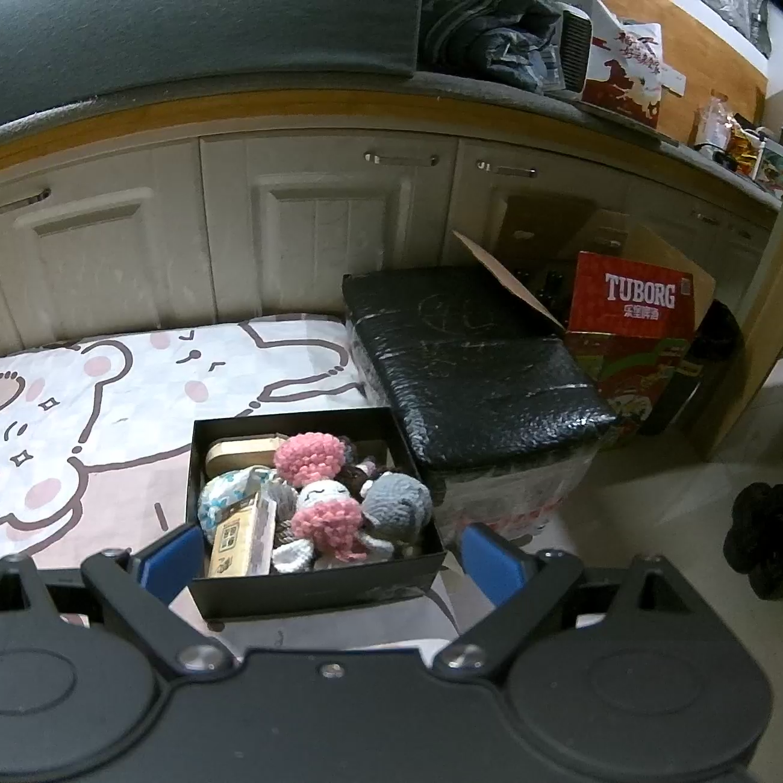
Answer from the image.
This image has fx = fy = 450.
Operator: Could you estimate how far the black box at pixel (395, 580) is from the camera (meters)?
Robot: About 0.337 m
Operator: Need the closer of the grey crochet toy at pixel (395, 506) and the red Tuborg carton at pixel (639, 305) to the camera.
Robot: The grey crochet toy
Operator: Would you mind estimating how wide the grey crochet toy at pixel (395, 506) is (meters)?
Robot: About 0.054 m
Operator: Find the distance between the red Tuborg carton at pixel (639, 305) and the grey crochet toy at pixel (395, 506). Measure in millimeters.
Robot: About 483 mm
